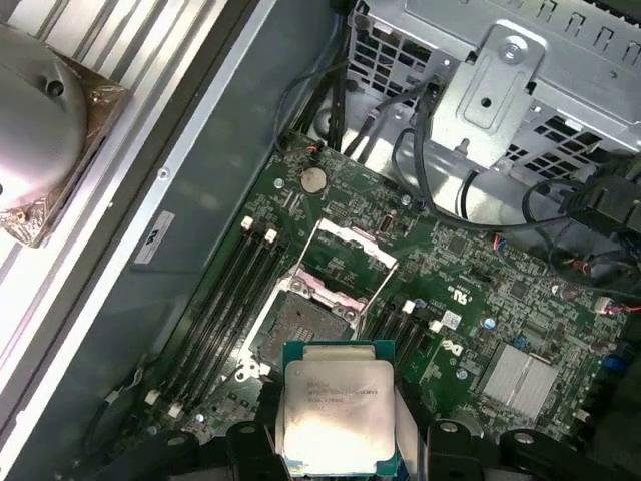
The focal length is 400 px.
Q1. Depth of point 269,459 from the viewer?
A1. 0.094 m

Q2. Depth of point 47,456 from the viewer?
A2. 0.217 m

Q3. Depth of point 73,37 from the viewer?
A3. 0.355 m

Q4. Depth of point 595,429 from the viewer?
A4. 0.286 m

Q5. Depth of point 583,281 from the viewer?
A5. 0.302 m

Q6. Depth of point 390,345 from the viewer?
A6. 0.171 m

